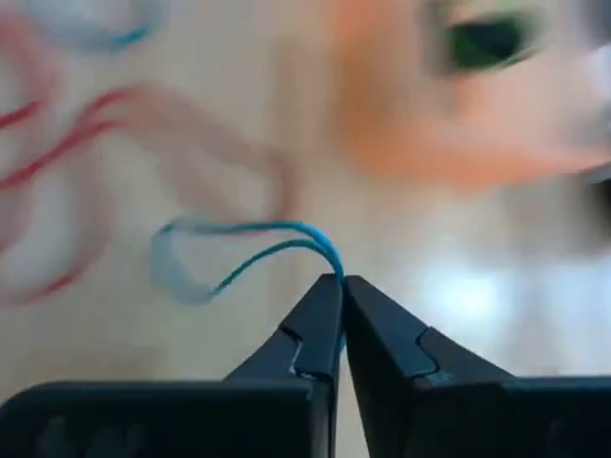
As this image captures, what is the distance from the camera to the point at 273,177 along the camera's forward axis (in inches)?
6.82

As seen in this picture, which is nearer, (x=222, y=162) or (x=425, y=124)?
(x=222, y=162)

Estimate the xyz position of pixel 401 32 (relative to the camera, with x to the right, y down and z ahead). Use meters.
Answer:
(0.054, -0.110, 0.230)

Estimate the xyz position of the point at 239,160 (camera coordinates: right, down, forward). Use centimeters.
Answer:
(-2.6, -2.7, 16.7)

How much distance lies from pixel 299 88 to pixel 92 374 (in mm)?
140

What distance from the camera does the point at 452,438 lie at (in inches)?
1.94

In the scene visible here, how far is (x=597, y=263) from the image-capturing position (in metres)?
0.29

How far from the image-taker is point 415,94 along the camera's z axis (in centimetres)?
22.6

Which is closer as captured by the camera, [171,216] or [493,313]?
[171,216]

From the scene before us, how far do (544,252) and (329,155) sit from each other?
164 millimetres

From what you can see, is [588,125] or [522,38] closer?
[522,38]

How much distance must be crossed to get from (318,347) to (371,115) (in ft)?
0.53

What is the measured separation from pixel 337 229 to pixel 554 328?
0.532 ft

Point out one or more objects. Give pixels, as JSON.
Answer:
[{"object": "blue band", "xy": [239, 248]}]

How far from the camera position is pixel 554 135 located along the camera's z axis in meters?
0.29

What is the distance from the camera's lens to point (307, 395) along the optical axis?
0.04 metres

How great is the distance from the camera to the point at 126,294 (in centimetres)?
13.7

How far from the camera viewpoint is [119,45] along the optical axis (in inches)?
5.99
